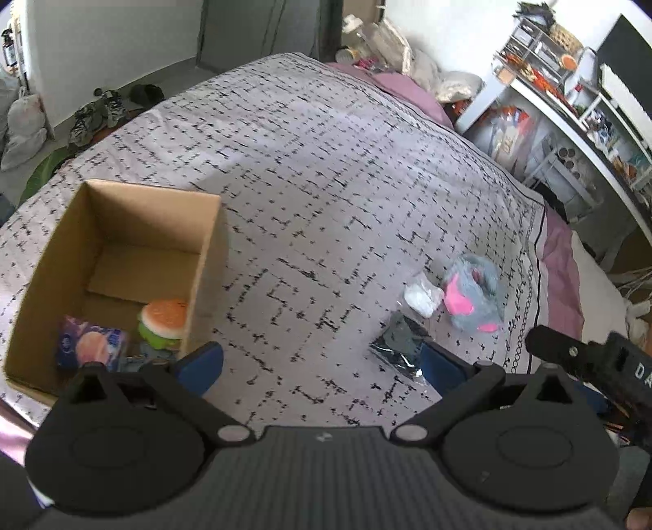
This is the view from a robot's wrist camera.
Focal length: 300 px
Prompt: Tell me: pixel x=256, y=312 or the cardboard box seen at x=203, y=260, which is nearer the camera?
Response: The cardboard box seen at x=203, y=260

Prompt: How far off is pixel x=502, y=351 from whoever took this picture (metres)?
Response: 0.351 metres

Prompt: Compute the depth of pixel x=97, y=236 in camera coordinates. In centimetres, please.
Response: 25.9 centimetres

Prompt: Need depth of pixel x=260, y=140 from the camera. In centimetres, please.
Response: 43.0 centimetres

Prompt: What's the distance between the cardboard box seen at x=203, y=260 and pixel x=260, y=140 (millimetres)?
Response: 293 millimetres

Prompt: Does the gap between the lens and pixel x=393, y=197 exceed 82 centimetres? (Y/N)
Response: N

